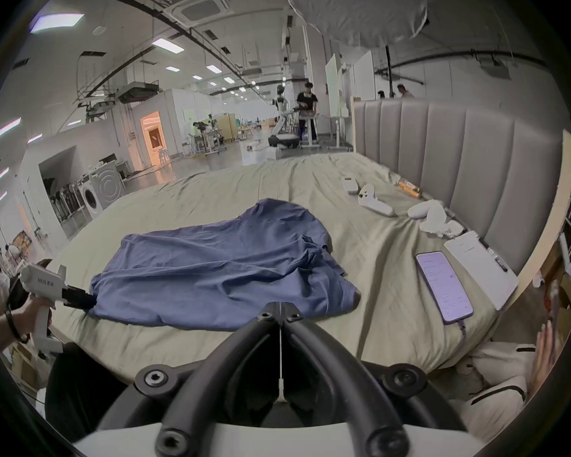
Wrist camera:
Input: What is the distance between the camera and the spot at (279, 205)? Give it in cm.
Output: 49.7 centimetres.
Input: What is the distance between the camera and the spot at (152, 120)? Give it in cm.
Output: 506.8 centimetres.
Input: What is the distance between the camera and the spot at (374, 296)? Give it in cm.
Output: 26.4 centimetres.
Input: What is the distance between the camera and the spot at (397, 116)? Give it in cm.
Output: 55.6 centimetres.
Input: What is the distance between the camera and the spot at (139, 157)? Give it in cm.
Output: 550.7 centimetres.
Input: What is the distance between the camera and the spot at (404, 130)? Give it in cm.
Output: 54.8 centimetres.
